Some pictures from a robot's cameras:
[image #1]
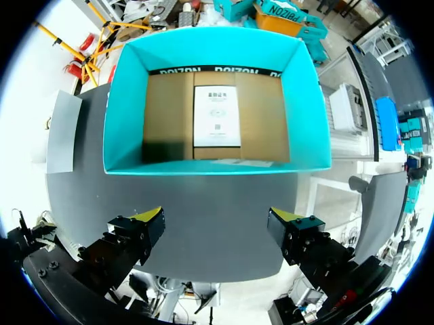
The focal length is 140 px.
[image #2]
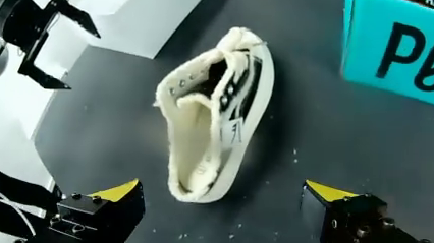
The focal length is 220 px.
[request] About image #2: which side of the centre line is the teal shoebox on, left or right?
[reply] right
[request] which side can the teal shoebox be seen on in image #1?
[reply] left
